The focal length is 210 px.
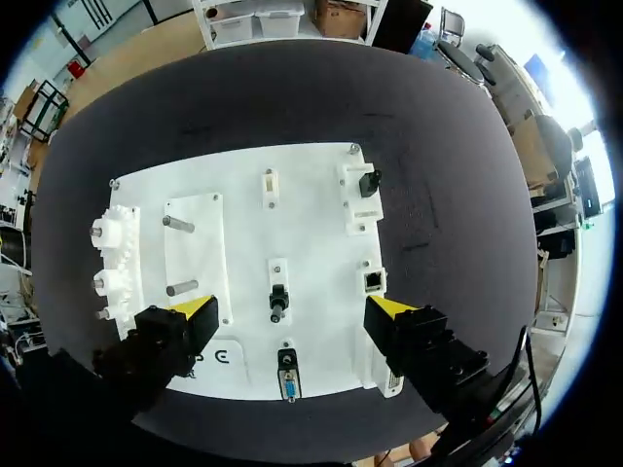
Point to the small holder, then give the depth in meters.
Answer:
(272,185), 0.169 meters

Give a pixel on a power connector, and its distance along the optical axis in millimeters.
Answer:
(277, 302), 129 millimeters

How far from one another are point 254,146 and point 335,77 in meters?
0.15

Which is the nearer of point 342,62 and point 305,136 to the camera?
point 305,136

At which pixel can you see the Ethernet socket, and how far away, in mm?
[375,279], 160 mm

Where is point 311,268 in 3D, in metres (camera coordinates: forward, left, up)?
(0.174, -0.010, -0.035)

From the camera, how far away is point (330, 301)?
0.17 meters

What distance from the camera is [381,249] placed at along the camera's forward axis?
188 millimetres

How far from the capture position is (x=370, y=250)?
0.583 feet

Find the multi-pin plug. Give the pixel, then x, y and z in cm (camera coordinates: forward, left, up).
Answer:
[290, 384], at (11.5, 0.7, -11.2)

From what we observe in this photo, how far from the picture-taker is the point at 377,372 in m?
0.13

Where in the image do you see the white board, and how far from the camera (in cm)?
(234, 174), 18.1 cm

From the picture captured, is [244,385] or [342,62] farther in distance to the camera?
[342,62]

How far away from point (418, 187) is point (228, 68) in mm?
292

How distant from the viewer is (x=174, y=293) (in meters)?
0.12

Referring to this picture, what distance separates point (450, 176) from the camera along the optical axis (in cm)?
20.7

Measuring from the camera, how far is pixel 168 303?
0.518 ft

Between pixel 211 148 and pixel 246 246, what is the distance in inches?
4.41

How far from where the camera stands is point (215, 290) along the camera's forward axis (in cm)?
16.0

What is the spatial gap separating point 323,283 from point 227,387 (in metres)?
0.15

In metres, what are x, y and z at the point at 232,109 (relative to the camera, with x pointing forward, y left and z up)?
(0.200, 0.078, 0.136)

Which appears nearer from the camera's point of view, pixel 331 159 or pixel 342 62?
pixel 331 159
